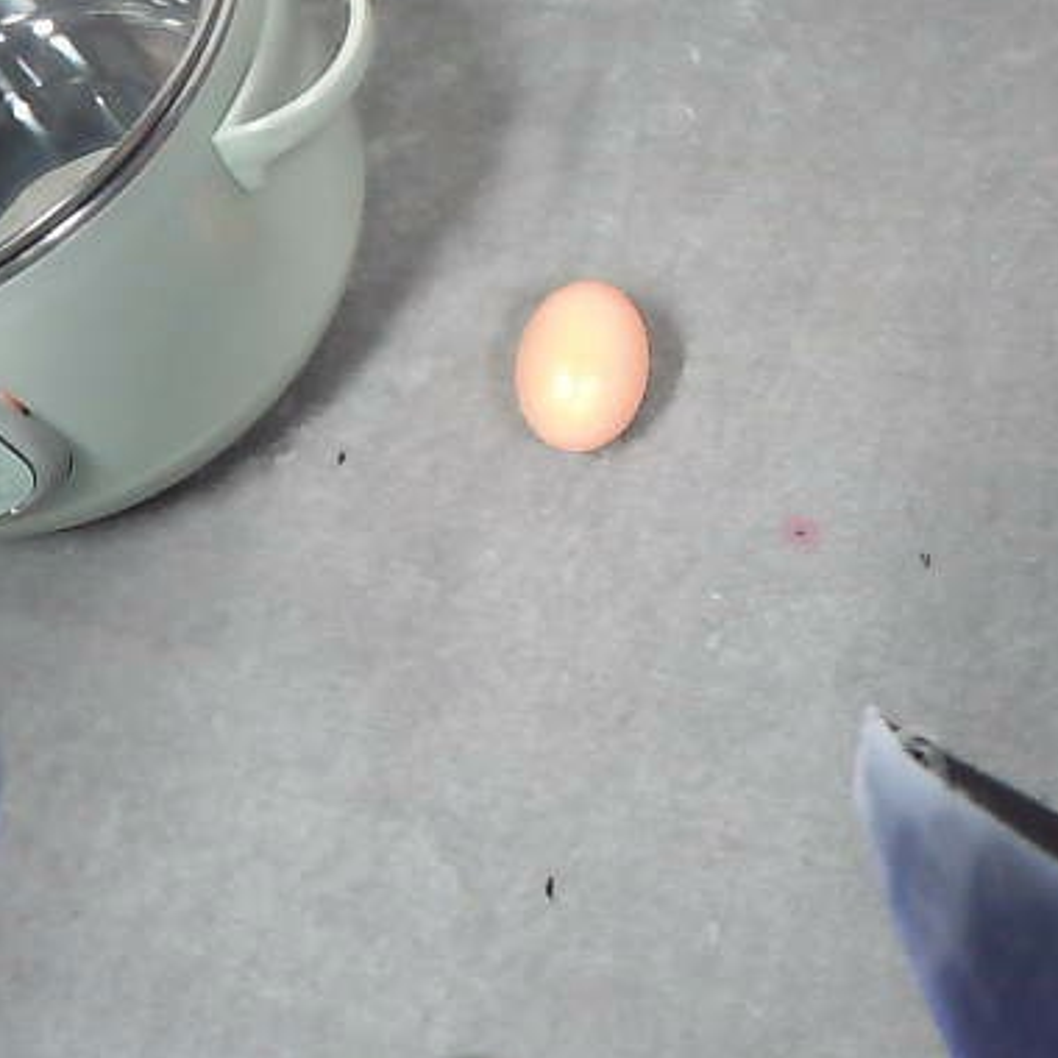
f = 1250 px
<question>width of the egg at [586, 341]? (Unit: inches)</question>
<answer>1.6 inches</answer>
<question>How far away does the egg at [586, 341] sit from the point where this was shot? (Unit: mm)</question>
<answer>394 millimeters</answer>
